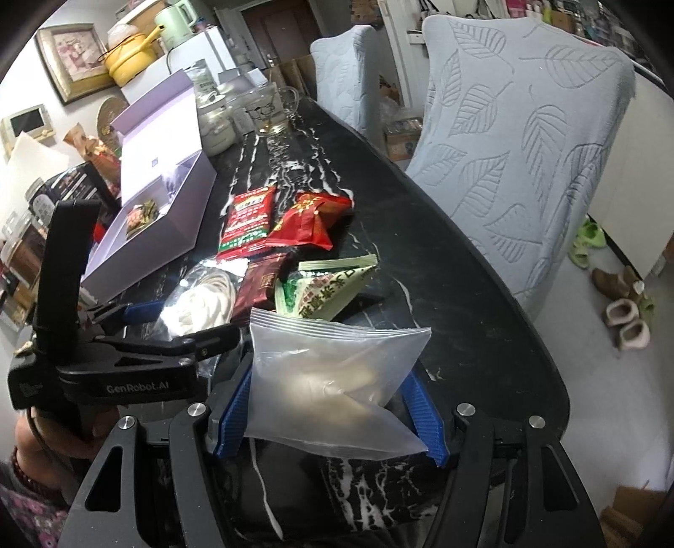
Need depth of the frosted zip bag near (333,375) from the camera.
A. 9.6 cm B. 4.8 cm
A
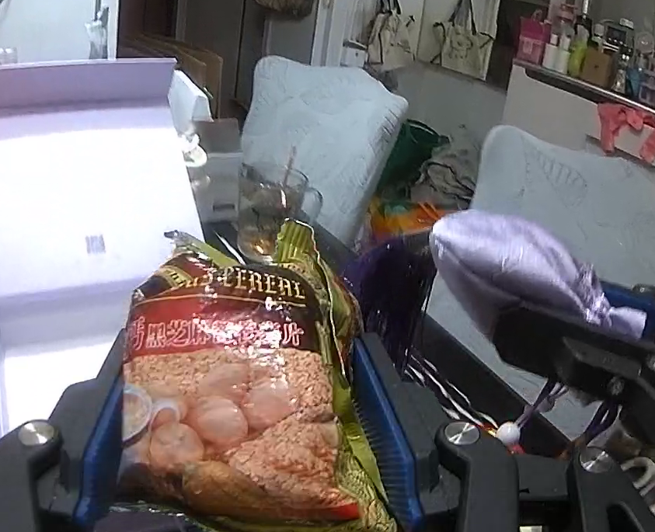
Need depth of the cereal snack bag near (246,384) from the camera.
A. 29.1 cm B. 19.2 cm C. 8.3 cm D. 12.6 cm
C
